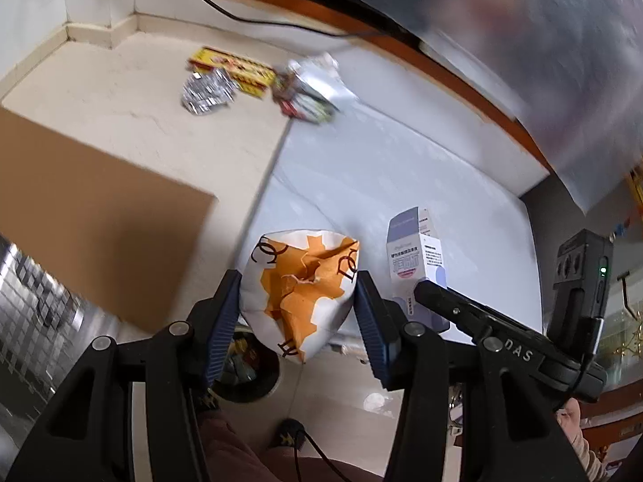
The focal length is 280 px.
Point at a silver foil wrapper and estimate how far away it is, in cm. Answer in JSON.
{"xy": [205, 91], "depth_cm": 36.5}
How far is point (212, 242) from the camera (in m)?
0.29
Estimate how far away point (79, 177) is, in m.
0.27
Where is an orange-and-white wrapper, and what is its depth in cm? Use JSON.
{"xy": [300, 275], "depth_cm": 10.1}
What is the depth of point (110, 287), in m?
0.23
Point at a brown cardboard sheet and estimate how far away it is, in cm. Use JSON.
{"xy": [113, 228], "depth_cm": 25.9}
